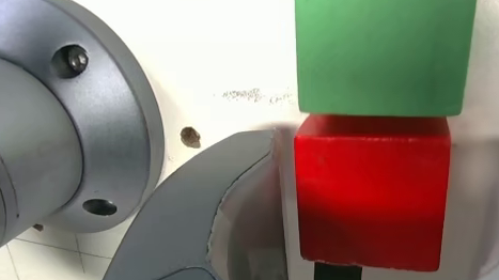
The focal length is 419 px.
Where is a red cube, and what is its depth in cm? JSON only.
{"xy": [371, 189], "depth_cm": 10.9}
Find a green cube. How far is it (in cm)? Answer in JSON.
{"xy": [386, 16], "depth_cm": 9.2}
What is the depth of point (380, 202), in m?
0.110
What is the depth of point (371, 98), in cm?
10.0
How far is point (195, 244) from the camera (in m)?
0.081
